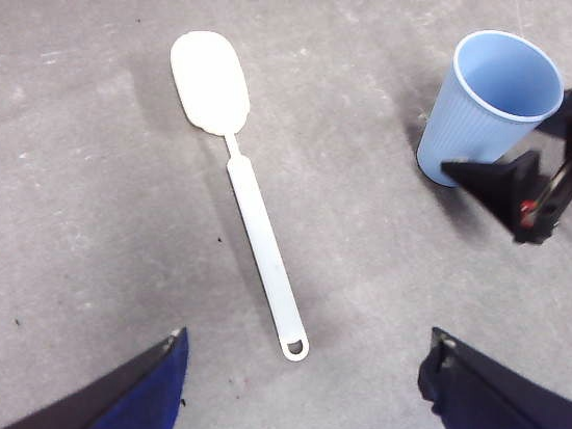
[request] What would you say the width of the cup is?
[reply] The physical width of the cup comes out to 7.4cm.
